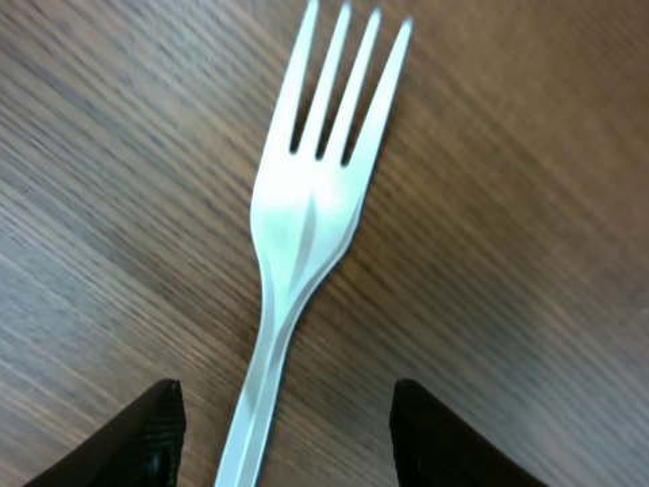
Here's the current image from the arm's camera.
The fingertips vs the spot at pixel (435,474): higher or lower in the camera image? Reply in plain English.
The fingertips are higher in the camera image.
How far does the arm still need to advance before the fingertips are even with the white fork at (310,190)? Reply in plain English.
Moving straight along its axis, the tool tip reaches the level of the white fork at (310,190) after 3 centimeters.
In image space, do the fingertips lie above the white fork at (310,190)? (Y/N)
N.
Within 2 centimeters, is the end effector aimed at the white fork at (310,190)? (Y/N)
N
